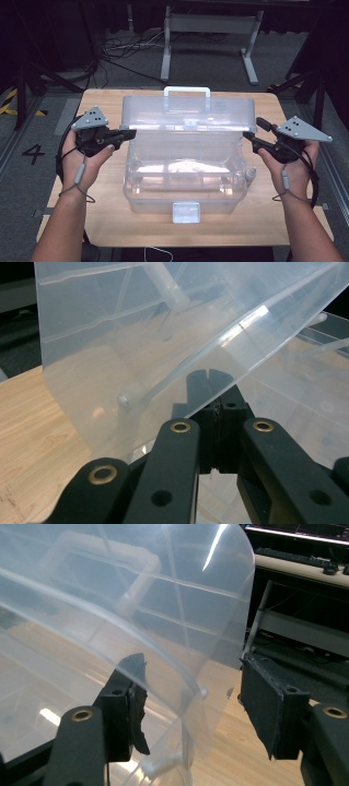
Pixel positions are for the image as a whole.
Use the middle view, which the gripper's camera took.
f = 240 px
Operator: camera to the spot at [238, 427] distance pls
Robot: Approx. 86 mm
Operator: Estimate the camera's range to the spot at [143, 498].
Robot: Approx. 51 mm
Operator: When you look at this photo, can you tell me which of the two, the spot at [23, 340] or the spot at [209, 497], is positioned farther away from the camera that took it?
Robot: The spot at [23, 340]
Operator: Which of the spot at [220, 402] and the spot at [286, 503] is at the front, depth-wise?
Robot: The spot at [286, 503]
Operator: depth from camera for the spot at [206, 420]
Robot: Approx. 89 mm
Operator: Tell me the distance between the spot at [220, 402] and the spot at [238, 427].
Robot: Approx. 12 mm
